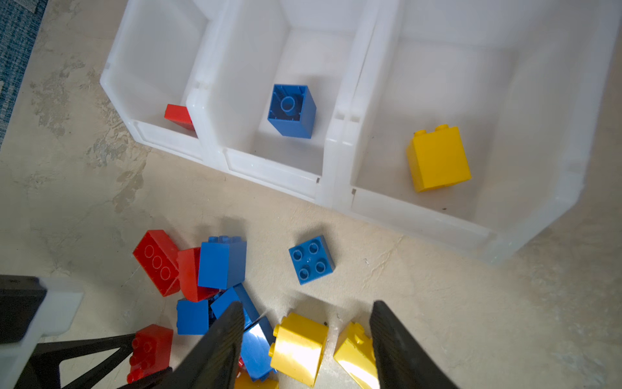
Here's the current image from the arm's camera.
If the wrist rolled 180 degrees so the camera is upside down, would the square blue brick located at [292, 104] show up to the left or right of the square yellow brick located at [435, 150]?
right
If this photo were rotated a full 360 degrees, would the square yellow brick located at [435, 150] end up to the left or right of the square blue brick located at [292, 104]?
right
